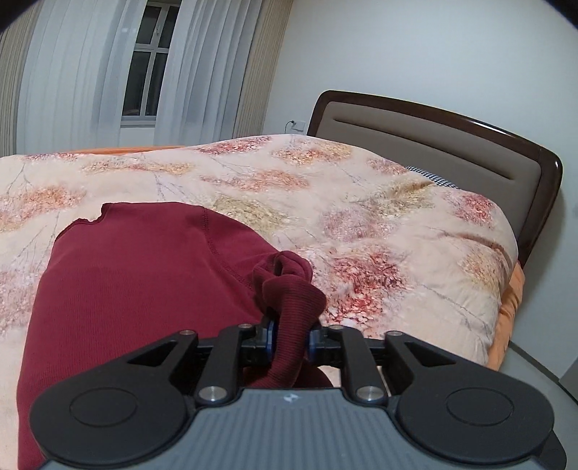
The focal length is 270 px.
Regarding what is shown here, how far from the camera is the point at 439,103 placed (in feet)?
4.364

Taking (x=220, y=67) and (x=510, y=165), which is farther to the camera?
(x=220, y=67)

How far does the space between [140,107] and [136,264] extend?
3.338 meters

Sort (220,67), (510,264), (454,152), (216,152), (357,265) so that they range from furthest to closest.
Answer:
1. (220,67)
2. (454,152)
3. (216,152)
4. (510,264)
5. (357,265)

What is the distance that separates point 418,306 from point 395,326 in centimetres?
6.1

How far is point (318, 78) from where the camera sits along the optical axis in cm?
206.3

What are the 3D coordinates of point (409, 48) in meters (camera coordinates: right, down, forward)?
(0.835, -1.439, 1.369)

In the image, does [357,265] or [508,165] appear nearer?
[357,265]

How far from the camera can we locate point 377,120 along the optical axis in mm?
1541

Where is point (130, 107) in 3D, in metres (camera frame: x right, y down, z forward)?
(-1.894, -1.687, 2.401)

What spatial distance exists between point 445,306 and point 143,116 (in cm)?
326.0

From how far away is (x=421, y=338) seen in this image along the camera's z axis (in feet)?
0.788

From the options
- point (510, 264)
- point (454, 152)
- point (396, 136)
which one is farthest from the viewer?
point (396, 136)

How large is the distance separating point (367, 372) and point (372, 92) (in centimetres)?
209.7

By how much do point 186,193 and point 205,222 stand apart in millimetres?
213

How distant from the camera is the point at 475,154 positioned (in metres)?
1.090

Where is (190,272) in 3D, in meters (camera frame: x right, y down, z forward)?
(-0.087, 0.018, 0.218)

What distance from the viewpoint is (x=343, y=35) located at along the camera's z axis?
175.0 cm

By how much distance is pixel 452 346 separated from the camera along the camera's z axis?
23.1cm

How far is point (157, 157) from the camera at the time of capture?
630mm

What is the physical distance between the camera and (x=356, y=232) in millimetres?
471

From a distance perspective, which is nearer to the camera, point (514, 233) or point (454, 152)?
point (514, 233)

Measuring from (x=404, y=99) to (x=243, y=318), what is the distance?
6.170ft
